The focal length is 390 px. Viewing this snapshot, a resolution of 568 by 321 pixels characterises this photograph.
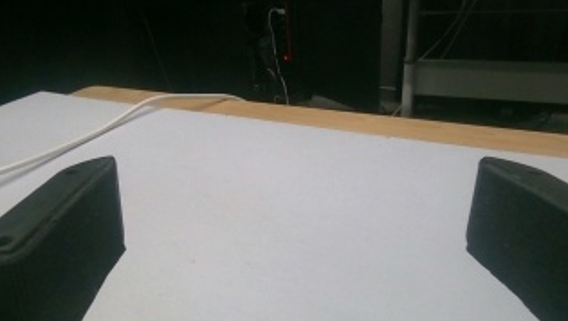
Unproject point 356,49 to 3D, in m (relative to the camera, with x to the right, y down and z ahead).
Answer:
(0.355, -0.554, 1.974)

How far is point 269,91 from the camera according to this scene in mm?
2086

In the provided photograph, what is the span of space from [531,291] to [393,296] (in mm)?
155

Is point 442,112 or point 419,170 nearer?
point 419,170

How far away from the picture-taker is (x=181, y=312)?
224 mm

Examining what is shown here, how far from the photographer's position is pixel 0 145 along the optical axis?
462 millimetres

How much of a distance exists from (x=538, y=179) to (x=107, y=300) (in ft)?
0.766

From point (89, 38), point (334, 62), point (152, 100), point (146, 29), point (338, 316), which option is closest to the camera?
point (338, 316)

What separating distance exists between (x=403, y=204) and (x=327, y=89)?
1940 millimetres

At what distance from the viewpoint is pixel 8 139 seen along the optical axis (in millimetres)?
477

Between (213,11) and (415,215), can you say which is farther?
(213,11)

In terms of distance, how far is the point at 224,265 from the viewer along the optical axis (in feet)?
0.844

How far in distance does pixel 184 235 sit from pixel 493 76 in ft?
5.549

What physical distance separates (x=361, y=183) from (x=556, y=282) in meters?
0.261

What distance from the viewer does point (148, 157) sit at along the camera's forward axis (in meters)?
0.406

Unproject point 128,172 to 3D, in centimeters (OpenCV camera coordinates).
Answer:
(-15.5, 1.2, 37.9)

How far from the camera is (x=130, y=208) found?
0.323 meters

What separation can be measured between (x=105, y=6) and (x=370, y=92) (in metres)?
1.277

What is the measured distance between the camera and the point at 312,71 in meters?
2.222

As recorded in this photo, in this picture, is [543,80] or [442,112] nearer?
[543,80]

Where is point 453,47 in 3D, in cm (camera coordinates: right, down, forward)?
(88.8, -59.6, 212.4)

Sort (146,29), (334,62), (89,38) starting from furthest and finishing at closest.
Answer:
(334,62) → (146,29) → (89,38)

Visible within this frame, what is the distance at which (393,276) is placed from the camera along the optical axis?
0.244m
